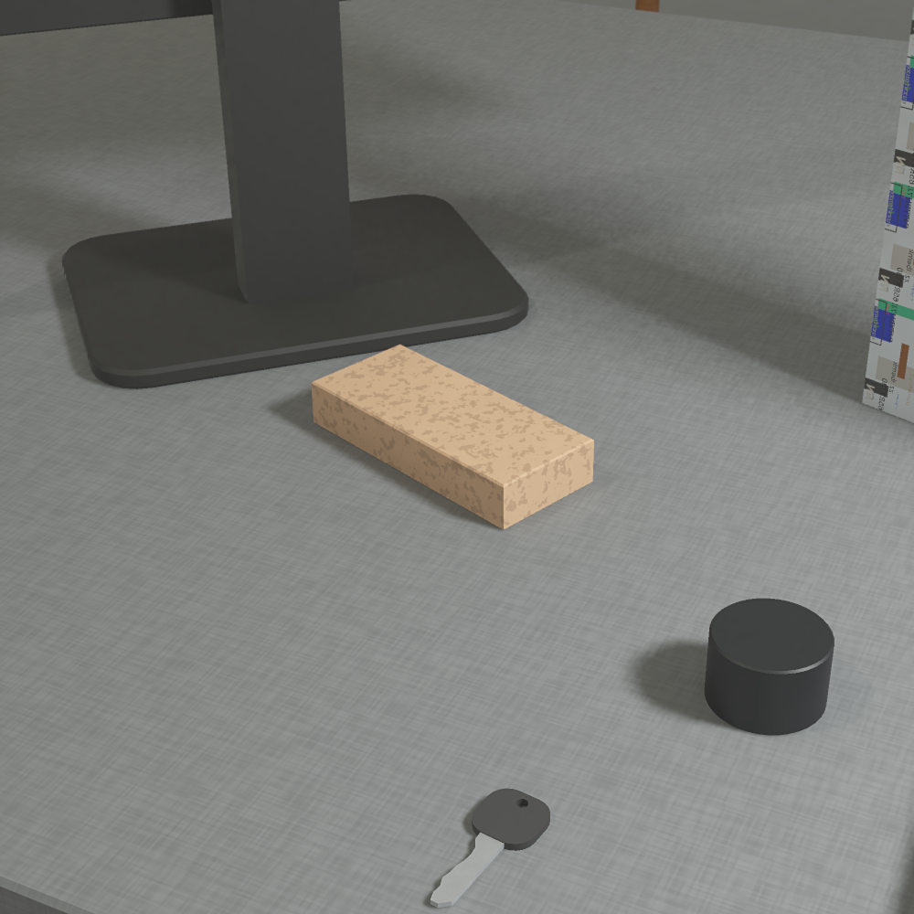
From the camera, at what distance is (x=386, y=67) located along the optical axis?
3.841 ft

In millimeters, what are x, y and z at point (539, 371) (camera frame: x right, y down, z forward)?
(39, -40, 769)

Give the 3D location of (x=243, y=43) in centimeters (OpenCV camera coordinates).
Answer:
(-9.8, -19.0, 74.7)

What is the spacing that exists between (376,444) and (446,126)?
42.1 cm

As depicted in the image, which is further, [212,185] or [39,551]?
[212,185]

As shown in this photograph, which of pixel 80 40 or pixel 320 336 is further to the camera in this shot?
pixel 80 40

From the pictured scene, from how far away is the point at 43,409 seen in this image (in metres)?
0.744

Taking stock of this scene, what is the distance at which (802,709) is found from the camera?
540 millimetres

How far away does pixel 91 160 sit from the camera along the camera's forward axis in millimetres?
1018

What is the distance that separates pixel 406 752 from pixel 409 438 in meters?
0.174

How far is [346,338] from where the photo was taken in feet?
2.557

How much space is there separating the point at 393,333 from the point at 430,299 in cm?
3.9

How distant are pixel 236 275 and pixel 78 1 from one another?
164mm

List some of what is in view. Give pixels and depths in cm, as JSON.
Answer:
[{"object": "key", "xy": [494, 836], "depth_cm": 50.2}, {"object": "box", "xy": [453, 434], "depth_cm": 67.6}]

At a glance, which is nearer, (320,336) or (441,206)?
(320,336)

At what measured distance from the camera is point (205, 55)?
1201mm

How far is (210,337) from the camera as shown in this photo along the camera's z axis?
30.79 inches

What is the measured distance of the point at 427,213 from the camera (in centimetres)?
91.0
